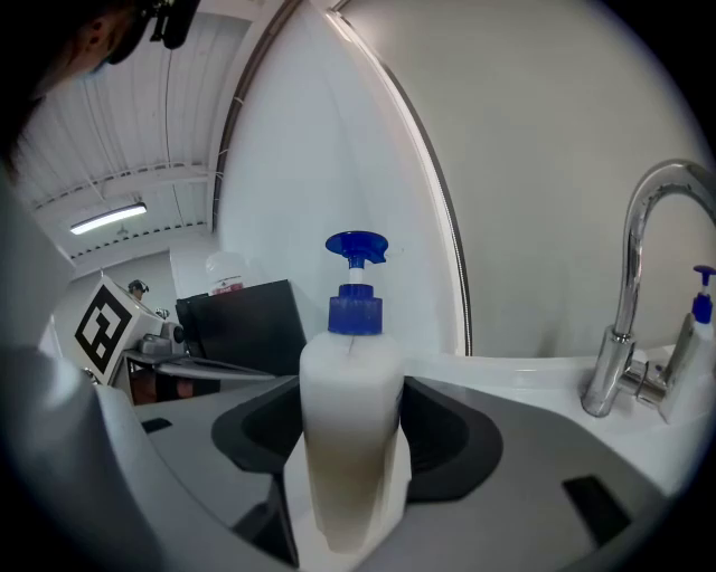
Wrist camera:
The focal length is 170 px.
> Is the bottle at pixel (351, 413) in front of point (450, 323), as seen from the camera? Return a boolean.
true
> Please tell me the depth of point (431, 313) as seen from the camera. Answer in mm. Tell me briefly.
In this image, the depth of point (431, 313) is roughly 280 millimeters.
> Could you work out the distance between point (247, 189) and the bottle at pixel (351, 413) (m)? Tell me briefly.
distance from point (247, 189) to the bottle at pixel (351, 413) is roughly 1.227 meters
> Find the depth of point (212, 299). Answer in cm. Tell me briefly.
From the viewpoint of this photo, point (212, 299) is 43.1 centimeters away.
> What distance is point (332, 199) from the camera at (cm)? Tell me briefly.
From where the picture was taken, point (332, 199) is about 37.3 centimeters away.
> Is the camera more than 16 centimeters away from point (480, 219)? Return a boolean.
true
